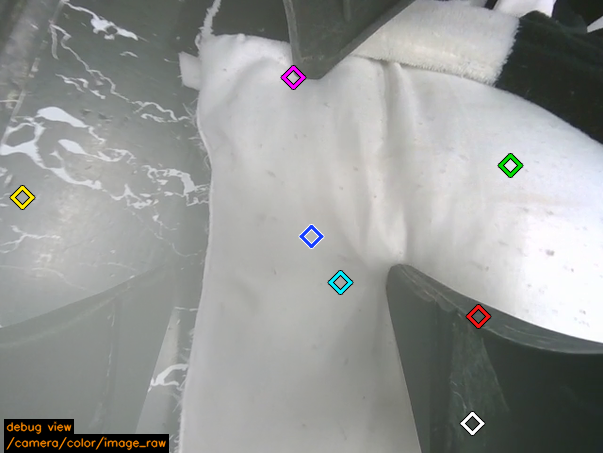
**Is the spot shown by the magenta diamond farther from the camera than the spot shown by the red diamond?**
yes

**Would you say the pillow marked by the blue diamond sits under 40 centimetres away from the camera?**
yes

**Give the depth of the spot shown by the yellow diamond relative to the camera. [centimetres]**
22.4

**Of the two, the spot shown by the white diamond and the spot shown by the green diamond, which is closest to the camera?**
spot shown by the white diamond

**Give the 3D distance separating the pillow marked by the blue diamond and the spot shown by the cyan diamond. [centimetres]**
2.3

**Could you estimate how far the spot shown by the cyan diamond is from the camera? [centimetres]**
15.4

